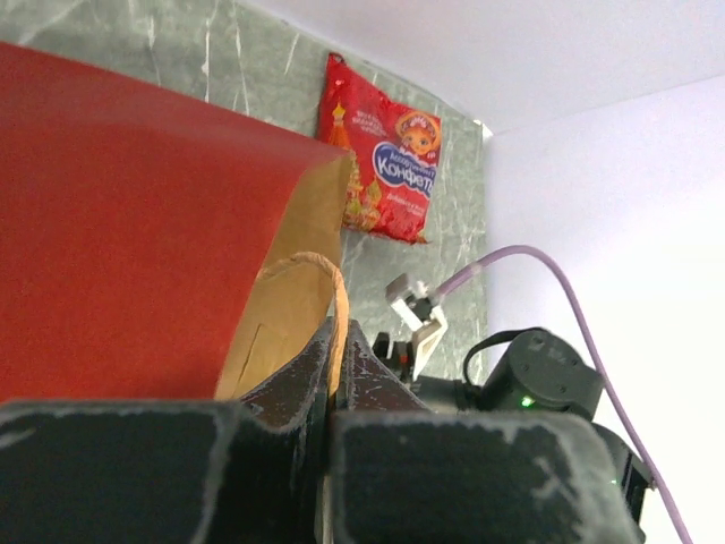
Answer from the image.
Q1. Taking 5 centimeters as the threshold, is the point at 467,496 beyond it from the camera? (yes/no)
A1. No

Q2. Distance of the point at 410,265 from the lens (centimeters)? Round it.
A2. 72 centimeters

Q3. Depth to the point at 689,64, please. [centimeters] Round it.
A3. 65 centimeters

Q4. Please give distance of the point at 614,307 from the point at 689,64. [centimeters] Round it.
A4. 39 centimeters

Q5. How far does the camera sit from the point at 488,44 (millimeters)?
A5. 620 millimeters

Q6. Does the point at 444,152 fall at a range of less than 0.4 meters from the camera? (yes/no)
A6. No

